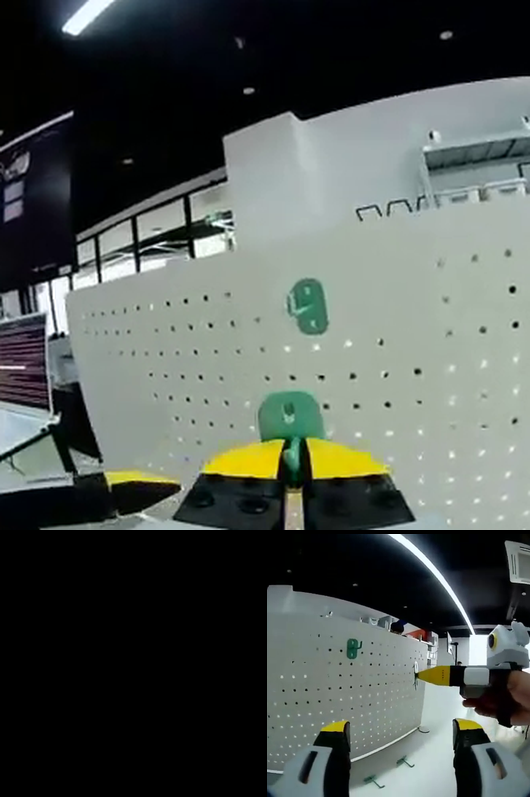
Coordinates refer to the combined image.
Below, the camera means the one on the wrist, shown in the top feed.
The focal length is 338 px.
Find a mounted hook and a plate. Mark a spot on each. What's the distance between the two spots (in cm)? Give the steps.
Mounted hook: at (307, 306), depth ≈ 26.5 cm
Plate: at (492, 369), depth ≈ 20.9 cm
Difference across the image ≈ 14.2 cm
Depth difference = 26.5 - 20.9 = 5.6 cm
Straight-line distance = √(difference across the image² + depth difference²) = √(14.2² + 5.6²) = 15.3 cm
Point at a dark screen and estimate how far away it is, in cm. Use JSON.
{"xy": [2, 218], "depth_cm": 53.9}
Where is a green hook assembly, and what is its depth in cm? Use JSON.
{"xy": [290, 414], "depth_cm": 12.3}
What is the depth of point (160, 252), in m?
4.22
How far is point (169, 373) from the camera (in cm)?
33.8
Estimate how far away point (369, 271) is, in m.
0.24
